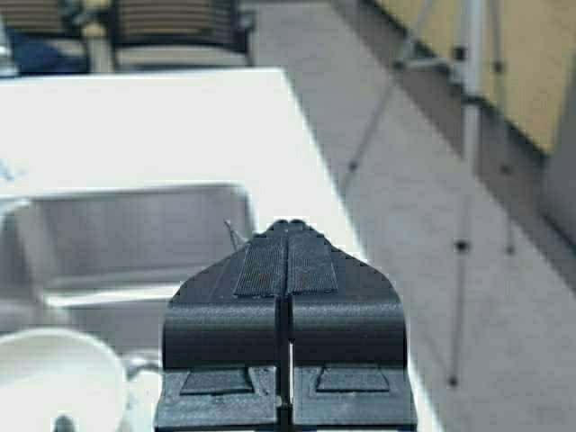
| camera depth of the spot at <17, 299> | 75.7 centimeters |
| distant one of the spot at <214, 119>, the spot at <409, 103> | the spot at <409, 103> |
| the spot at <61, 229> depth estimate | 74.8 centimeters |
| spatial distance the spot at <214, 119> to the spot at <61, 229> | 35.9 centimeters |
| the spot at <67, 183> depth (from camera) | 85.2 centimeters |
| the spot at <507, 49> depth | 240.8 centimeters |
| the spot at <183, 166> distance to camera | 88.0 centimeters |
